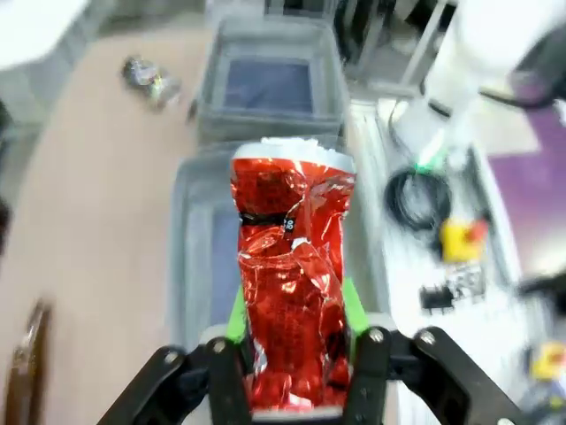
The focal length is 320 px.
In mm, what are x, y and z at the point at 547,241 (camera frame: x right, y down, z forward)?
(615, 56, 561)

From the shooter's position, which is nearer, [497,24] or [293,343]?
[293,343]

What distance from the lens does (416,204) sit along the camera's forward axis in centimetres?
64.9

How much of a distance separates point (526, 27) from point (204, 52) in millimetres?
610

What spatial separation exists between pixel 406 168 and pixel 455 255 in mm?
219

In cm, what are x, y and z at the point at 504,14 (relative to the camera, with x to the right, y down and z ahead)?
(33.7, -30.8, 33.1)

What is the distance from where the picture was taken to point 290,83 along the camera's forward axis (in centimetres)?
57.6

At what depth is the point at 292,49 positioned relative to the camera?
1.976 feet

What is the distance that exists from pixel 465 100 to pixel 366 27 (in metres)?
1.32

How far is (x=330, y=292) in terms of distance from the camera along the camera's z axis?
11.7cm

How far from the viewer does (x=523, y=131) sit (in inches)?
26.99

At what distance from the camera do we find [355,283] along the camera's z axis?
39.4cm

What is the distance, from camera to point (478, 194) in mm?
681

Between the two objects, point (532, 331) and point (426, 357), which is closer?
point (426, 357)

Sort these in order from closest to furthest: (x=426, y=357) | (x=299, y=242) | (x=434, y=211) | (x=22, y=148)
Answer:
1. (x=426, y=357)
2. (x=299, y=242)
3. (x=434, y=211)
4. (x=22, y=148)

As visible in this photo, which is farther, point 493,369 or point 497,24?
point 493,369

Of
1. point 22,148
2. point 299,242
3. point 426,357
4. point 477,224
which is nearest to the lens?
point 426,357

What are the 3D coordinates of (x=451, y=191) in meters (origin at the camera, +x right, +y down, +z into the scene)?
(0.383, -0.058, 0.660)

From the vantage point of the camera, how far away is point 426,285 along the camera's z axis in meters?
0.59

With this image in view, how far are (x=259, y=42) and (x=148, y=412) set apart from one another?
2.158 ft

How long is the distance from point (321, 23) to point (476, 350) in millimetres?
738

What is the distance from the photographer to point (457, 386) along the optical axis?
0.08 metres

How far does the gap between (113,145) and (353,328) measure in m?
0.51
